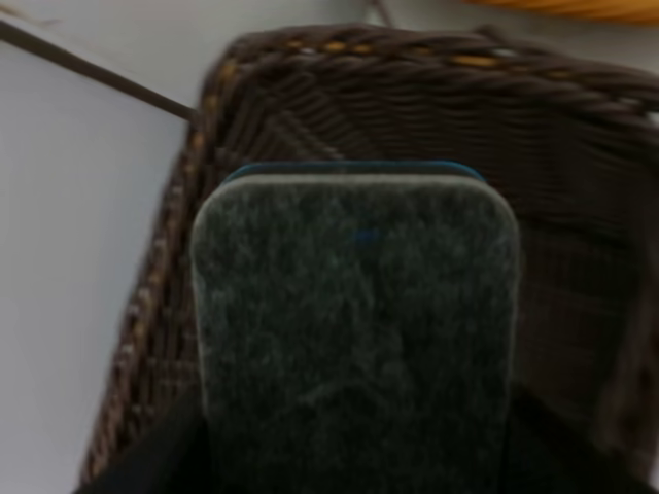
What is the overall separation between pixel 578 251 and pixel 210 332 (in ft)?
0.65

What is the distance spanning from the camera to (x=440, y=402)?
0.10 meters

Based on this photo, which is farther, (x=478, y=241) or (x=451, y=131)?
(x=451, y=131)

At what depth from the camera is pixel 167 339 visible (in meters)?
0.27

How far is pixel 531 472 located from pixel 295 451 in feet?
0.12

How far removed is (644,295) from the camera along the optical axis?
0.758ft

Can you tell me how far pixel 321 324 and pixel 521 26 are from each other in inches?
8.91

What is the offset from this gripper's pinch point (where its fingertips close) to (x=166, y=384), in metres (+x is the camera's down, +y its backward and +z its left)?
(0.027, -0.147, 0.076)

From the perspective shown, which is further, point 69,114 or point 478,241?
point 69,114

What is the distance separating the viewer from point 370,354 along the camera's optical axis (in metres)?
0.10

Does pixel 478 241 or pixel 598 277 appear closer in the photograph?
pixel 478 241

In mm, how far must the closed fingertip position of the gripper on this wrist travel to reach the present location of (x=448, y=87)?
131

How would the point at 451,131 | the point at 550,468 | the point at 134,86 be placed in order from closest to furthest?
the point at 550,468
the point at 451,131
the point at 134,86

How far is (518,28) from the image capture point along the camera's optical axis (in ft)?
0.91

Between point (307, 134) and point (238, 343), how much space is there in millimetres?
189

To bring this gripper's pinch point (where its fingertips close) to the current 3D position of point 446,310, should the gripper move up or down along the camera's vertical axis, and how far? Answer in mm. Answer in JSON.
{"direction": "up", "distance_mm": 21}

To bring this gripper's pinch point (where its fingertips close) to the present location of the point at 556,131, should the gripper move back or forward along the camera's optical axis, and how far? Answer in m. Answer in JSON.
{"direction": "forward", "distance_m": 0.083}

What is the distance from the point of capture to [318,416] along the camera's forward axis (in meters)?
0.10

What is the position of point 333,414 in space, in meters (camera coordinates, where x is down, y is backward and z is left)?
(0.026, -0.102, 0.000)

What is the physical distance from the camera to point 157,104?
29.1 centimetres

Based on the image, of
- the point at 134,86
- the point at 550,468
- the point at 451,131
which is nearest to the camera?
the point at 550,468

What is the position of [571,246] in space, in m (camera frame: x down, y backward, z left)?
(-0.002, -0.256, -0.097)

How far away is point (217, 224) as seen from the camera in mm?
93

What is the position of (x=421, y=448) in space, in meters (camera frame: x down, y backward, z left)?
(0.032, -0.104, -0.014)

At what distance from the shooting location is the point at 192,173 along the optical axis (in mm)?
255

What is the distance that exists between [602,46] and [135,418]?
0.25 metres

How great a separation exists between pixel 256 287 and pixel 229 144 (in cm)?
17.5
